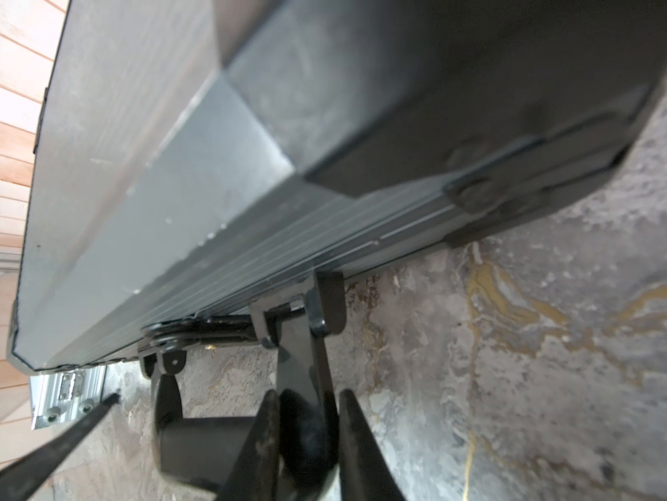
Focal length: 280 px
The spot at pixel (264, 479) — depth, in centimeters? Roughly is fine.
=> 6cm
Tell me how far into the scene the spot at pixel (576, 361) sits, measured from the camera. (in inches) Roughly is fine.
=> 3in
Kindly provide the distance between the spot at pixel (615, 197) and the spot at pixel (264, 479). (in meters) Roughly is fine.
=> 0.12m
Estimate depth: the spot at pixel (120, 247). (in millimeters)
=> 61mm
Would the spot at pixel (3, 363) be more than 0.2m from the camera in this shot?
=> yep
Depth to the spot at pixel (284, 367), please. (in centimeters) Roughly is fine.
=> 9cm
